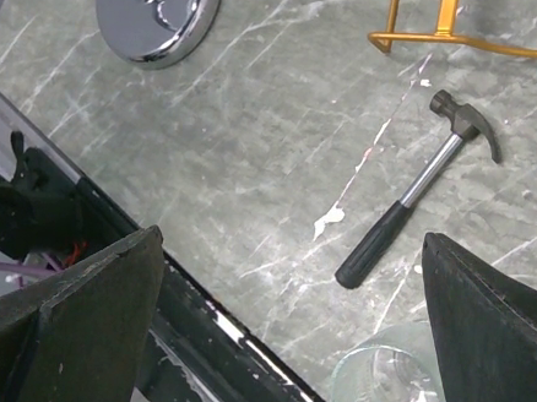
Work out how far the gripper fingertips are from the small hammer at (471,125).

26 cm

